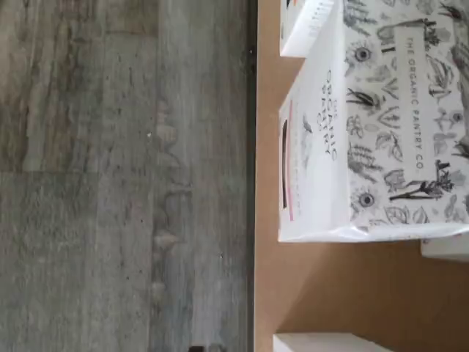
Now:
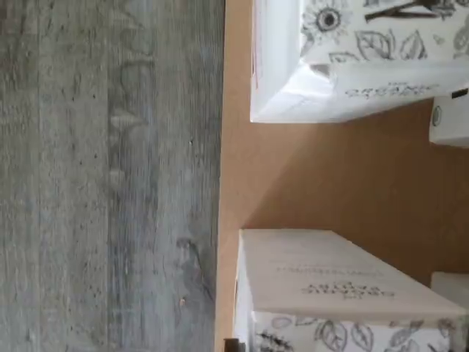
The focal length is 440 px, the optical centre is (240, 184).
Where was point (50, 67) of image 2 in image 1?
[106, 198]
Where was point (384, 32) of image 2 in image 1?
[402, 207]
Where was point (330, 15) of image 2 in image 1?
[367, 197]
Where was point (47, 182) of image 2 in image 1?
[98, 296]
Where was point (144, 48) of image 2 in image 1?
[184, 181]
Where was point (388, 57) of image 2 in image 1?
[406, 222]
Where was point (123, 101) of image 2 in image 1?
[165, 224]
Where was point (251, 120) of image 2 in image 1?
[279, 240]
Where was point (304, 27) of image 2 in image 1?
[352, 204]
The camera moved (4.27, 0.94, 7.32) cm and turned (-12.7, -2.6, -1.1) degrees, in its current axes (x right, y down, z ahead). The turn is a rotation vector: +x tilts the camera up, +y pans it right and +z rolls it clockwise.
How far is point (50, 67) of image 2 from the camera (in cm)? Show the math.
In image 1: (106, 198)
Lens distortion: small
Corrected for the turn = (106, 198) rotated by (12.7, 2.6, 1.1) degrees = (126, 97)
Parallax in x = 126 - 50 = 76 px
Pixels from centre = 126 - 240 = -114 px
Depth = (focal length * move right - pixels from centre * move ahead) / parallax = (440 * 4.27 - (-114) * 7.32) / 76 = (1878.8 - (-834.48)) / 76 = 2713.28 / 76 = 35.7 cm
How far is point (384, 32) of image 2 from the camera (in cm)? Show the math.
In image 1: (402, 207)
Lens distortion: small
Corrected for the turn = (402, 207) rotated by (12.7, 2.6, 1.1) degrees = (428, 112)
Parallax in y = 112 - 32 = 80 px
Pixels from centre = 112 - 184 = -72 px
Depth = (focal length * move down - pixels from centre * move ahead) / parallax = (440 * 0.94 - (-72) * 7.32) / 80 = (413.6 - (-527.04)) / 80 = 940.64 / 80 = 11.8 cm
